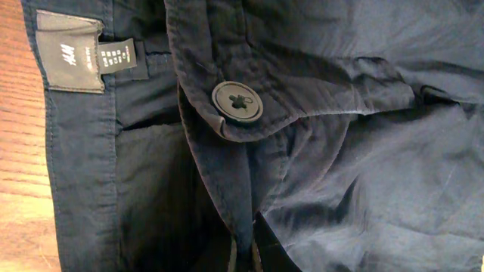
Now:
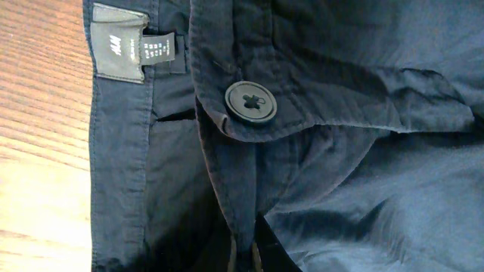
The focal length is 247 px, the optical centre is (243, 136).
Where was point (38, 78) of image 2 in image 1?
out of view
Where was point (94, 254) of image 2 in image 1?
out of view
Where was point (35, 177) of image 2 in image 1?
out of view
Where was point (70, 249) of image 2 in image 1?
out of view
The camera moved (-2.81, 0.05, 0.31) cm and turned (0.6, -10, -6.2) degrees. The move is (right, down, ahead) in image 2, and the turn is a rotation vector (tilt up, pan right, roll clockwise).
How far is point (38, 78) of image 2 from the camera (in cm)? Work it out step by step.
In image 1: out of view, so can't triangulate
Depth by eye ≈ 15.4 cm
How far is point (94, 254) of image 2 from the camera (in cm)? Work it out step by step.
In image 1: out of view, so can't triangulate
Depth by eye ≈ 20.0 cm
